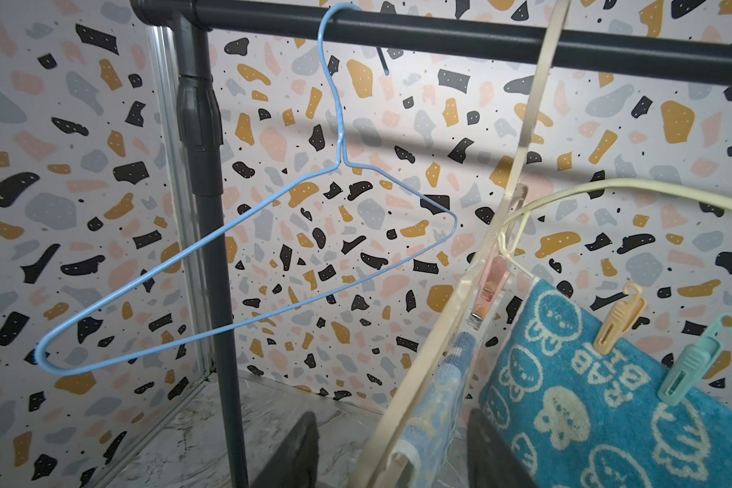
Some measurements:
By how much should the gripper move forward to bring its tips level with the teal rabbit-print towel near <617, 429> (meters)? 0.107
What horizontal-and-vertical displacement aligns the gripper with the teal rabbit-print towel near <617, 429> (meters)? 0.194 to the right; 0.153 down
The mint clothespin near <694, 360> sideways from the fingers: how far (meters)? 0.212 to the right
What's the lateral misalignment of the peach clothespin near <617, 322> relative to the jaws (meters)? 0.191 to the right
